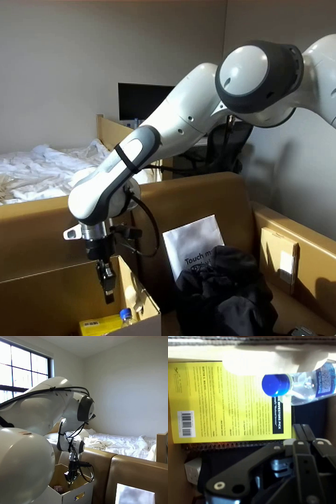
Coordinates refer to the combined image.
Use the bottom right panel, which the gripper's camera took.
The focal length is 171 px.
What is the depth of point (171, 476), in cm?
28.6
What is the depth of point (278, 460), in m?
0.12
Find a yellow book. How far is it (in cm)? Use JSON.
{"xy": [214, 406], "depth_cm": 29.6}
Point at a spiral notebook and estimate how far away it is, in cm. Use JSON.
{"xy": [228, 445], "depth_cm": 33.4}
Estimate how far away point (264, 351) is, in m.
0.13
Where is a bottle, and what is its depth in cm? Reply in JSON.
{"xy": [305, 388], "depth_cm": 21.9}
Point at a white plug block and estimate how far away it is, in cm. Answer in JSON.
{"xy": [193, 470], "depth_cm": 33.4}
